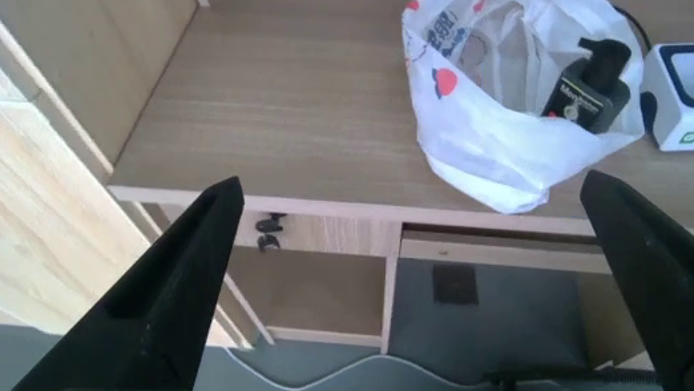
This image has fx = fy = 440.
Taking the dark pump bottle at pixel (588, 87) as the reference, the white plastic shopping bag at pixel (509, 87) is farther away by 134 millimeters.
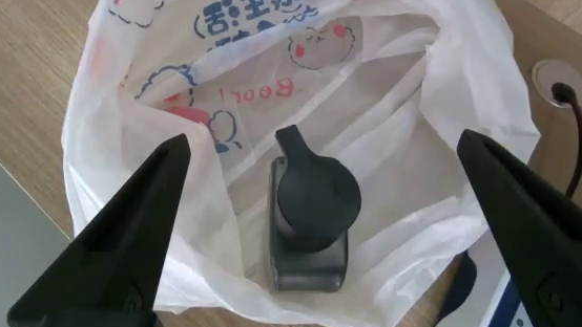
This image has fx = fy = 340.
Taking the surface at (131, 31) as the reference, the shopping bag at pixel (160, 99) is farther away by 45 millimeters.
